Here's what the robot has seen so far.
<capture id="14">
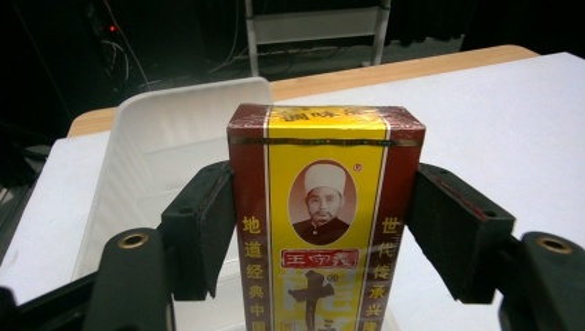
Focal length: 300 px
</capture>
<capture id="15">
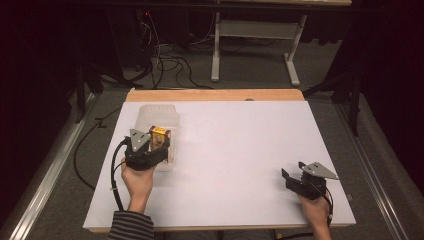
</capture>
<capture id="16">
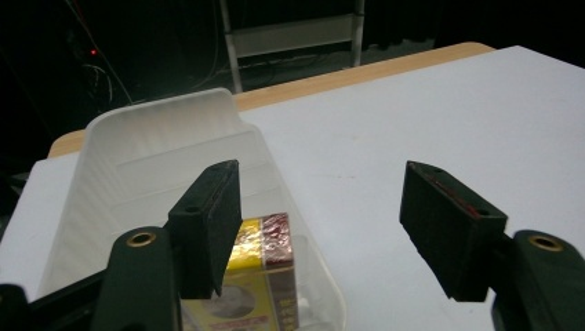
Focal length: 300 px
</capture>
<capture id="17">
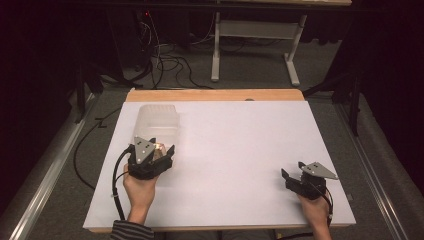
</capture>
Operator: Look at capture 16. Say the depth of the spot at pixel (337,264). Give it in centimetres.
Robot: 24.6 centimetres
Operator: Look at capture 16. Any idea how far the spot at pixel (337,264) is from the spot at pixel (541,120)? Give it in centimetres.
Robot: 33.6 centimetres
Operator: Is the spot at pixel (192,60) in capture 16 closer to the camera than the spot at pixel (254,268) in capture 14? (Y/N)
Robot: N
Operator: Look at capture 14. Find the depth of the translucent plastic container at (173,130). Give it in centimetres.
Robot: 27.3 centimetres
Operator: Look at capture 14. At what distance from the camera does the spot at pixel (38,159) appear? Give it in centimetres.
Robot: 116.2 centimetres
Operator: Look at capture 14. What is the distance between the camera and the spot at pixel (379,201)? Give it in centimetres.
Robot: 9.0 centimetres
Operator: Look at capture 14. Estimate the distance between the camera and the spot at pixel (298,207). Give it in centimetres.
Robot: 9.1 centimetres
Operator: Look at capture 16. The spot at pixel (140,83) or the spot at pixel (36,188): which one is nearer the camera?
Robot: the spot at pixel (36,188)
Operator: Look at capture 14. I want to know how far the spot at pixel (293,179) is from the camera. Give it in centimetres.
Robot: 8.8 centimetres
